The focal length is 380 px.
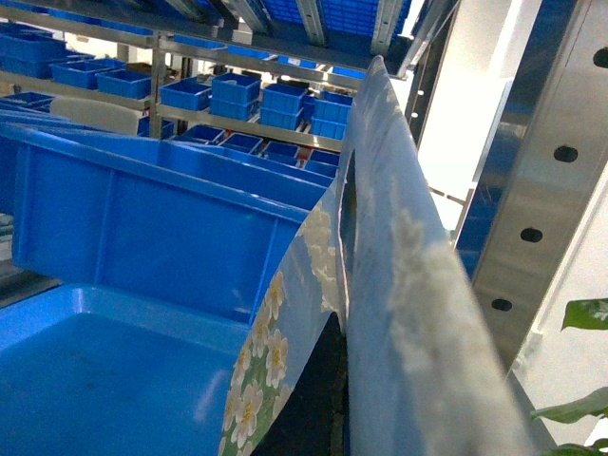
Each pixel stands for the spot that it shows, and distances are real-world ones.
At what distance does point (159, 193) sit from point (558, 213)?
359mm

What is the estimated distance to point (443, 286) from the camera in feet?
0.203

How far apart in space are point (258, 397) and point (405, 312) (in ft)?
0.335

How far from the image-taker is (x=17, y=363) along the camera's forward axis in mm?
330

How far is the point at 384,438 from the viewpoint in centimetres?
6.4

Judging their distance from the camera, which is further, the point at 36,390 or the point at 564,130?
the point at 36,390

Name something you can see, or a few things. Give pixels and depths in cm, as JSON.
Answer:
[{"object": "steel post", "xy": [541, 171], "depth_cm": 20.6}, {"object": "bag", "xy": [380, 286], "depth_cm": 7.6}]

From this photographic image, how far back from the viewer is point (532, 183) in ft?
0.687

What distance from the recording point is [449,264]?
0.215ft

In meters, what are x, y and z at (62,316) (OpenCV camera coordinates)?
(-0.256, 0.085, 0.395)

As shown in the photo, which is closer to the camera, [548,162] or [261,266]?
[548,162]

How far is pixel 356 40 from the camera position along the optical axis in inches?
33.28

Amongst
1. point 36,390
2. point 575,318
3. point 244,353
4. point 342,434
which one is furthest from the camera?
point 575,318

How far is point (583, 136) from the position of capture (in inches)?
7.76

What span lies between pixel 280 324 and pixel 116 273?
0.363m

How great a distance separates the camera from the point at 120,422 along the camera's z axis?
30.1 centimetres

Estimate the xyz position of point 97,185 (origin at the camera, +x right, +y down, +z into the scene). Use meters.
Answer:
(-0.230, -0.054, 0.414)

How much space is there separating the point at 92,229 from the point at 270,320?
0.354 m
